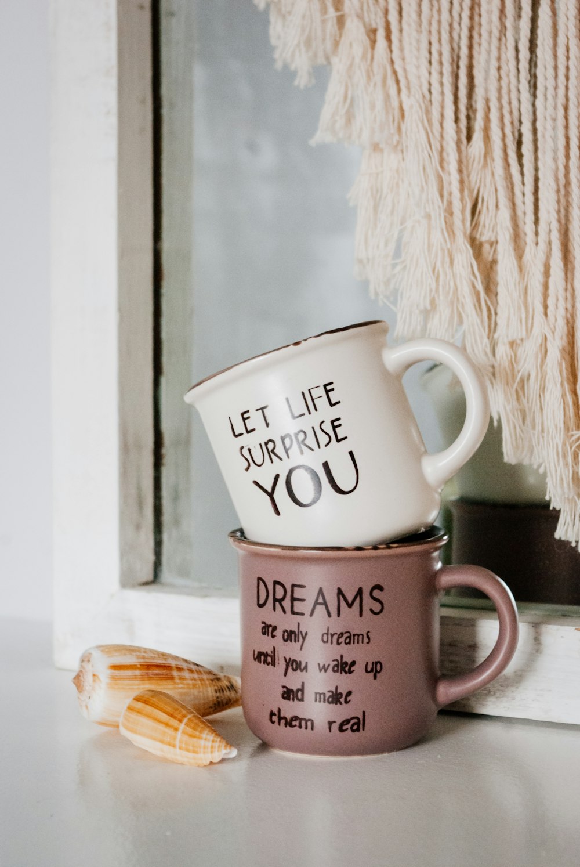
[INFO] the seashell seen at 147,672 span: 7.0cm.
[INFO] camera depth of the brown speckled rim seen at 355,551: 47.6cm.
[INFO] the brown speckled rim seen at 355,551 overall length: 8.3cm.
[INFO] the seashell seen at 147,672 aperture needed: 3.5cm.
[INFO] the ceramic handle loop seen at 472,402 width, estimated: 3.7cm.
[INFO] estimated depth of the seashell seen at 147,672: 52.2cm.
